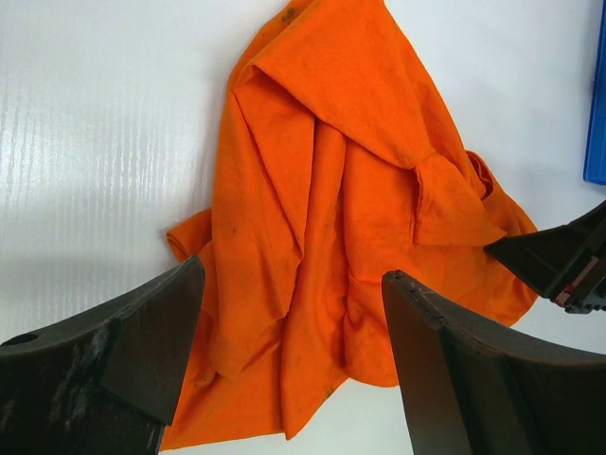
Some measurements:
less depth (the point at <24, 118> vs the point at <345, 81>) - the point at <24, 118>
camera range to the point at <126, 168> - 7.8 inches
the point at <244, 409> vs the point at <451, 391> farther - the point at <244, 409>
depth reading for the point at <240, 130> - 8.2 inches
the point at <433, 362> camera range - 3.7 inches
